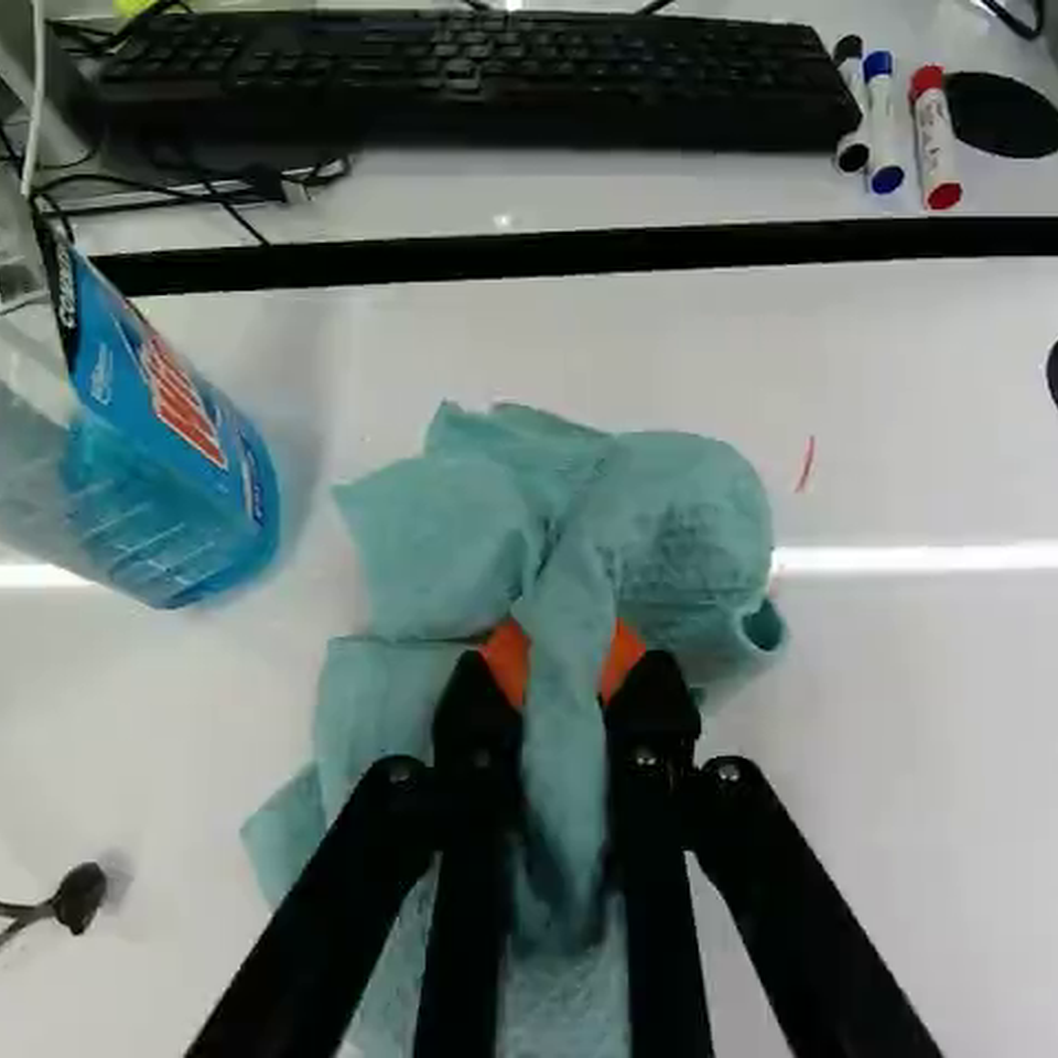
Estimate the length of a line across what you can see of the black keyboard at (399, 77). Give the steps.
Actual size ≈ 42.7 cm
Endpoints: (98, 73), (843, 84)
Size in the image = √((843 − 98)² + (84 − 73)²) = 745 px
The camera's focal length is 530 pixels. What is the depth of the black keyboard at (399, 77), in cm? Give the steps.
Distance from the camera = focal length × actual size / size in the image = 530 × 42.7 / 745 = 30.4 cm
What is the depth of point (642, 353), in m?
0.265
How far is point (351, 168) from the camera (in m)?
0.309
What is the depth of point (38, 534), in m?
0.147
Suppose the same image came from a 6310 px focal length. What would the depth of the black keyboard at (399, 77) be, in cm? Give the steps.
Distance from the camera = focal length × actual size / size in the image = 6310 × 42.7 / 745 = 361.7 cm
